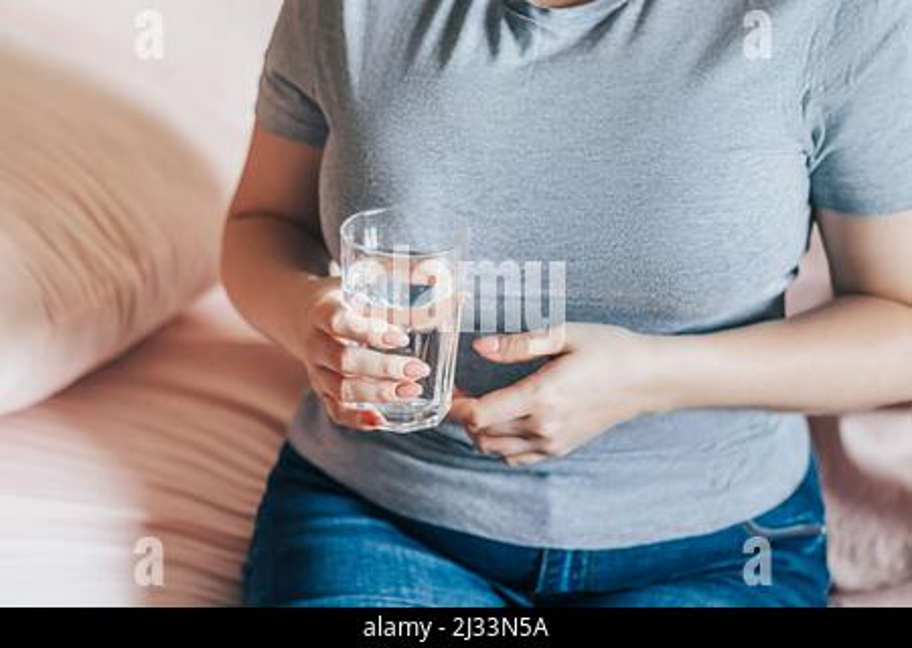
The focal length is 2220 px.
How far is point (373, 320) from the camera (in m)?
1.396
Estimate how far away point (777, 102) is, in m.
1.448
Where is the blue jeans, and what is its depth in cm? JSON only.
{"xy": [499, 576], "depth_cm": 154.5}
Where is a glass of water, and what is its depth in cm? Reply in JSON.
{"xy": [408, 300], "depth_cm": 140.5}
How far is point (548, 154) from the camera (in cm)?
146.4
